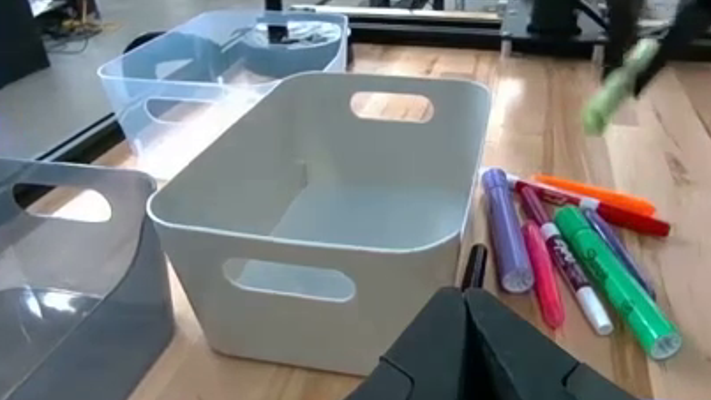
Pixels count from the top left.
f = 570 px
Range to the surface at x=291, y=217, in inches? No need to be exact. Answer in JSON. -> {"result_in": 16}
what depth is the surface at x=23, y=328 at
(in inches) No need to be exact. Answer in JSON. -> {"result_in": 13}
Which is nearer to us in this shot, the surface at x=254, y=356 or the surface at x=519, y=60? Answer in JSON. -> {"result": "surface at x=254, y=356"}
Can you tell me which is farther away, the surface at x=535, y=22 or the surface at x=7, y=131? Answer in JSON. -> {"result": "surface at x=7, y=131"}
